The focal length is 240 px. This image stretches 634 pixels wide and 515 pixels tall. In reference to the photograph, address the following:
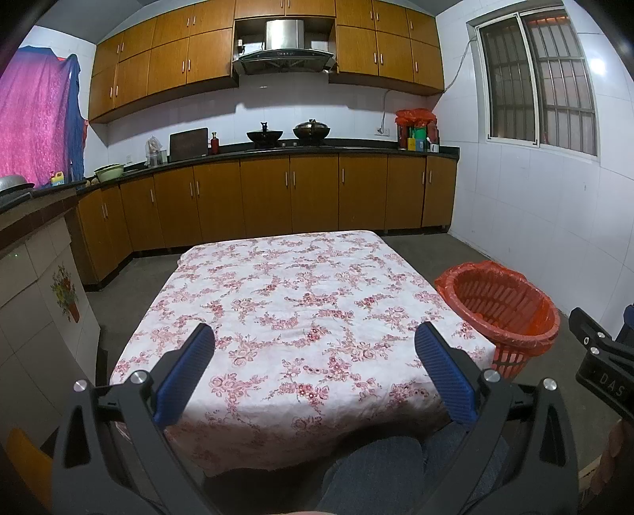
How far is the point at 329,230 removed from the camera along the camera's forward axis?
6.548 feet

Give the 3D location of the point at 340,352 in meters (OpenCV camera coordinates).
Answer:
(0.032, 0.121, 0.300)

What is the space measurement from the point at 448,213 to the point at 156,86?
116.97 inches

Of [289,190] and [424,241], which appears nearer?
[289,190]

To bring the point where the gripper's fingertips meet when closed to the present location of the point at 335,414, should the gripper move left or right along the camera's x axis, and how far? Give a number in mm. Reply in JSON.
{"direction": "right", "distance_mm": 22}

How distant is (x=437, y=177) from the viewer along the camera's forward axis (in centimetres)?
192.1

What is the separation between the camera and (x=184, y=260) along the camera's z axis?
0.58m

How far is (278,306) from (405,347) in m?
0.21

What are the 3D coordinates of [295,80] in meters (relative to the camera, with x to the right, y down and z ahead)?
(-0.201, -1.715, 1.876)

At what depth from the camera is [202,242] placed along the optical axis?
1.85 meters

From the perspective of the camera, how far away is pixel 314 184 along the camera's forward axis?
1.81 metres

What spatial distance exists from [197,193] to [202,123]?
85.2 cm

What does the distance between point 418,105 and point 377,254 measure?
2.47m

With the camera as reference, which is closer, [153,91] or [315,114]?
[153,91]

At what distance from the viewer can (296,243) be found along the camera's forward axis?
2.143 ft

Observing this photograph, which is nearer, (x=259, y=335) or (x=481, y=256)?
(x=259, y=335)

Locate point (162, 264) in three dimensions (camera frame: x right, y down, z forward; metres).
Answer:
(-1.230, 0.047, 1.677)

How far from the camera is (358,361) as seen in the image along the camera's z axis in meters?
0.28

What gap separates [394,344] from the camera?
30.6 cm

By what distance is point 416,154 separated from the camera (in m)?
1.82

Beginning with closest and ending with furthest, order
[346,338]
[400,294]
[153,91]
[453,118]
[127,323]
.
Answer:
[346,338] → [400,294] → [127,323] → [153,91] → [453,118]

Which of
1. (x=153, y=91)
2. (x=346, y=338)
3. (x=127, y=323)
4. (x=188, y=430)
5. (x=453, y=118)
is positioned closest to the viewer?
(x=188, y=430)

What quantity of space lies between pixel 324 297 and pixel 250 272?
18.3cm

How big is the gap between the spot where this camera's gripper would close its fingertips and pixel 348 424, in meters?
0.19

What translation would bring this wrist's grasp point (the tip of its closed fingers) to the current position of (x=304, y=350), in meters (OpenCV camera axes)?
(-0.015, 0.086, 0.174)

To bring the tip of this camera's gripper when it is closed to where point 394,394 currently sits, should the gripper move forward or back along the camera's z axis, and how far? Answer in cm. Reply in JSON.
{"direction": "forward", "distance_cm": 10.7}

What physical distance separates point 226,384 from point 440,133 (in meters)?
2.67
